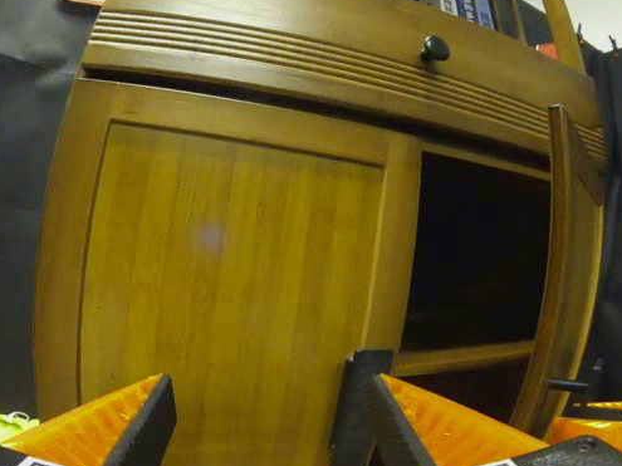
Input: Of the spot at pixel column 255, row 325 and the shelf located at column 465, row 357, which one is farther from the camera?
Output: Seen from the camera, of the shelf located at column 465, row 357 and the spot at pixel column 255, row 325 the further one is the shelf located at column 465, row 357.
